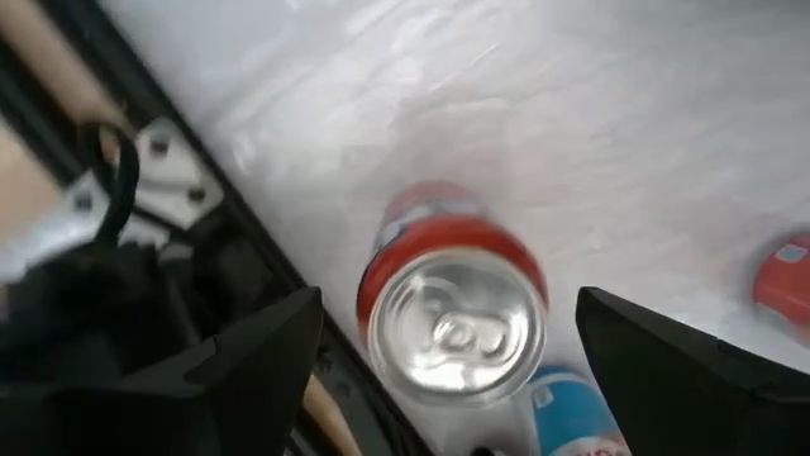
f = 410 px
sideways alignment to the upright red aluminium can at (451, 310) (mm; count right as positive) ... +2
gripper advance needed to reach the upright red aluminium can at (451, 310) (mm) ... 8
